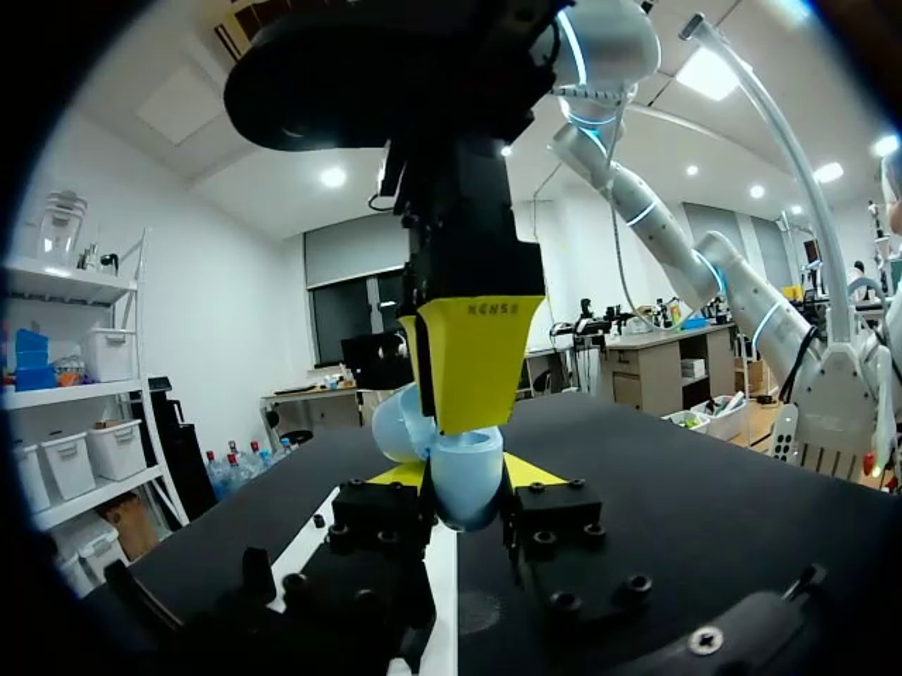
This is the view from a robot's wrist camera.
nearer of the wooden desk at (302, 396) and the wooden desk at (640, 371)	The wooden desk at (640, 371).
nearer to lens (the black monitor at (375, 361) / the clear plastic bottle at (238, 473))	The clear plastic bottle.
